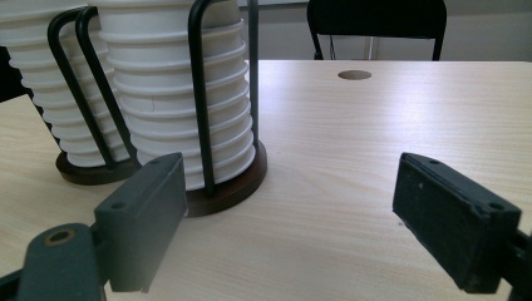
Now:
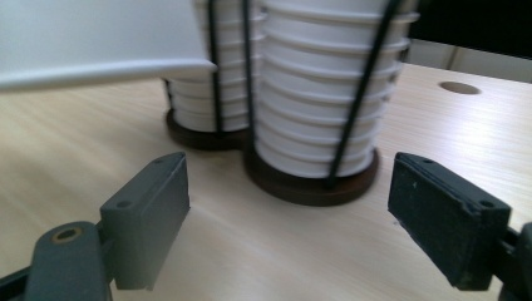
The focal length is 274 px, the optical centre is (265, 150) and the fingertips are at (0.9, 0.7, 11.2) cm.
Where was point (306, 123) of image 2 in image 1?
[168, 140]
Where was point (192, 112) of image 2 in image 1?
[79, 149]
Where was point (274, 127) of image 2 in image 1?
[145, 149]
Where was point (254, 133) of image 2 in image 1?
[137, 159]
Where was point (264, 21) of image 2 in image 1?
[107, 53]
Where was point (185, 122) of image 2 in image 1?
[77, 160]
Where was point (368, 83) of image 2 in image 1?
[206, 93]
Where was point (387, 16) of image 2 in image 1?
[192, 33]
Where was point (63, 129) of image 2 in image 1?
out of view
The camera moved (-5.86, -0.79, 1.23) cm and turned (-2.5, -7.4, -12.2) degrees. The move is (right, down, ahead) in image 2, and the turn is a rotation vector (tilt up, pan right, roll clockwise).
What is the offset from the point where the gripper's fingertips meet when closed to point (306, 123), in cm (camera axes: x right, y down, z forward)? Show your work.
In image 1: (168, 140)
Lens distortion: small
With the camera's turn undone = (168, 140) rotated by (2.5, 7.4, 12.2) degrees = (211, 113)
Shift in x = 211 − 306 = -95 px
Pixels from centre = 211 − 265 = -54 px
Depth = (focal length × move right − pixels from centre × move ahead) ÷ shift = (274 × (-5.86) − (-54) × 1.23) ÷ (-95) = (-1605.64 − (-66.42)) ÷ (-95) = -1539.22 ÷ (-95) = 16.2 cm
Right of the camera = (x − centre x) × depth ÷ focal length = (306 − 265) × 16.2 ÷ 274 = 2.4 cm
Down from the camera = (y − centre y) × depth ÷ focal length = (123 − 150) × 16.2 ÷ 274 = -1.6 cm
Offset = (right, down, depth) − fingertips = (2.4, -1.6, 16.2) − (0.9, 0.7, 11.2) = (1.5, -2.3, 5.0) cm
If I closed now, would that point be between the fingertips? no
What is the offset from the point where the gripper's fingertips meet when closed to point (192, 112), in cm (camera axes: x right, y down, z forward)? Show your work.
In image 1: (79, 149)
Lens distortion: small
With the camera's turn undone = (79, 149) rotated by (2.5, 7.4, 12.2) degrees = (131, 105)
Shift in x = 131 − 192 = -61 px
Pixels from centre = 131 − 265 = -134 px
Depth = (focal length × move right − pixels from centre × move ahead) ÷ shift = (274 × (-5.86) − (-134) × 1.23) ÷ (-61) = (-1605.64 − (-164.82)) ÷ (-61) = -1440.82 ÷ (-61) = 23.6 cm
Right of the camera = (x − centre x) × depth ÷ focal length = (192 − 265) × 23.6 ÷ 274 = -6.3 cm
Down from the camera = (y − centre y) × depth ÷ focal length = (112 − 150) × 23.6 ÷ 274 = -3.3 cm
Offset = (right, down, depth) − fingertips = (-6.3, -3.3, 23.6) − (0.9, 0.7, 11.2) = (-7.2, -4.0, 12.4) cm
If I closed now, would that point be between the fingertips? no
